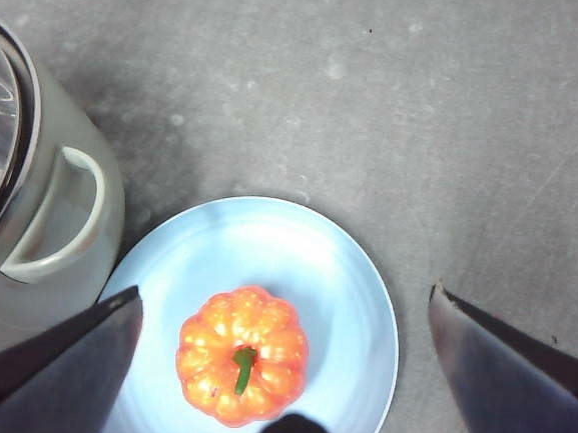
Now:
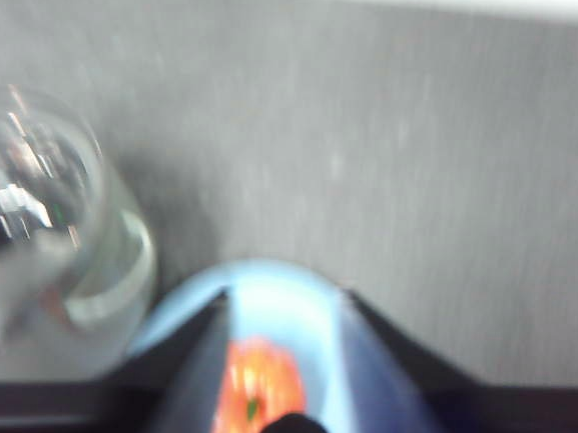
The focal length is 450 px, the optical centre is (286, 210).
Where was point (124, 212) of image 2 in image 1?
[67, 145]
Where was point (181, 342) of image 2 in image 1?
on the gripper
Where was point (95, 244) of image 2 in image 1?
[29, 189]
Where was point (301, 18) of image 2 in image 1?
out of view
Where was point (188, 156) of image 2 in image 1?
[156, 71]
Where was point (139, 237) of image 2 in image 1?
[88, 177]
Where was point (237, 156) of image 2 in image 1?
[215, 69]
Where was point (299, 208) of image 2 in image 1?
[291, 130]
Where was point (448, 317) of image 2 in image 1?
[470, 252]
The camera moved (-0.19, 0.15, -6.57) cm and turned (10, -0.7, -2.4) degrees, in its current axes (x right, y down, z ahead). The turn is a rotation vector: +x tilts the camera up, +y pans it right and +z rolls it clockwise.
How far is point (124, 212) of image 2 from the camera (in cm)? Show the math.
In image 1: (67, 145)
Lens distortion: small
With the camera's turn undone = (67, 145) rotated by (-10, 0.7, 2.4) degrees = (77, 215)
Shift in x = 77 − 124 = -47 px
Pixels from centre = 77 − 286 = -209 px
Depth = (focal length × move right − pixels from centre × move ahead) / shift = (450 × (-0.19) − (-209) × (-6.57)) / (-47) = (-85.5 − 1373.13) / (-47) = -1458.63 / (-47) = 31.0 cm
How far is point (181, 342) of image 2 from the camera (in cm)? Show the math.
In image 1: it moves with the camera, so can't triangulate
Depth by eye ≈ 9.4 cm
